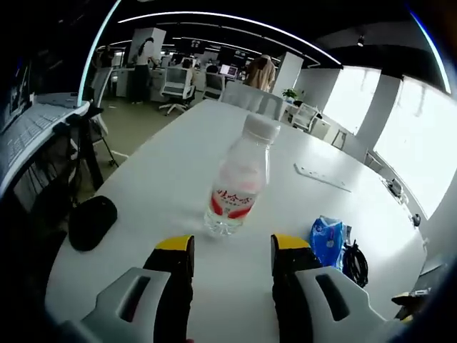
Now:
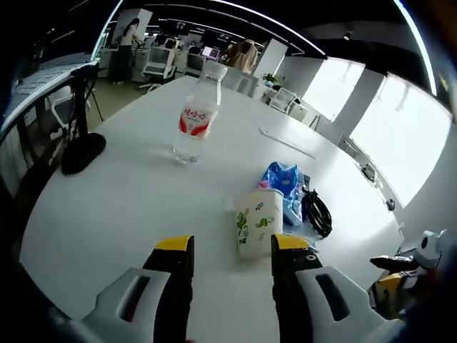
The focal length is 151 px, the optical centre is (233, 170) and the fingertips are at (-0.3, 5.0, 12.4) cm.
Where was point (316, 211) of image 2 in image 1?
[356, 268]
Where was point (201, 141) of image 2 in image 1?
[241, 221]
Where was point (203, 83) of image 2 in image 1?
[241, 142]
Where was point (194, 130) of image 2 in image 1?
[233, 214]
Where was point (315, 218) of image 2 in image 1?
[355, 275]
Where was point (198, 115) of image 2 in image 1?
[239, 199]
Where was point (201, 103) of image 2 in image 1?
[243, 183]
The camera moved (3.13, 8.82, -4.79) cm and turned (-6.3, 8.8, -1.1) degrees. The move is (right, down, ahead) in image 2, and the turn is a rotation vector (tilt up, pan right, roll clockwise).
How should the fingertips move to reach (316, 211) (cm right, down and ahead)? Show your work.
In image 1: (356, 268)
Lens distortion: too large to triangulate
Depth by eye ≈ 27.5 cm
Right of the camera ≈ 17.6 cm
Down from the camera ≈ 8.7 cm
From the fingertips = (right, down, depth) - fingertips = (17.6, 8.7, 27.5) - (-0.3, 5.0, 12.4) = (17.9, 3.7, 15.1) cm
Between the fingers? no
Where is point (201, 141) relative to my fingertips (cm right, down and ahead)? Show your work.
In image 1: (241, 221)
Lens distortion: small
Corrected for the turn = (241, 221) rotated by (6.3, -8.8, 1.1) degrees = (217, 203)
Disparity in y = 203 - 141 = 62 px
Pixels from centre = 203 - 170 = 33 px
Depth = (focal length × move down - pixels from centre × move ahead) / disparity = (151 × 8.82 - 33 × (-4.79)) / 62 = (1331.82 - (-158.07)) / 62 = 1489.89 / 62 = 24.0 cm
Right of the camera = (x - centre x) × depth / focal length = (201 - 233) × 24.0 / 151 = -5.1 cm
Down from the camera = (y - centre y) × depth / focal length = (141 - 170) × 24.0 / 151 = -4.6 cm
From the fingertips = (right, down, depth) - fingertips = (-5.1, -4.6, 24.0) - (-0.3, 5.0, 12.4) = (-4.8, -9.6, 11.6) cm
Between the fingers? no
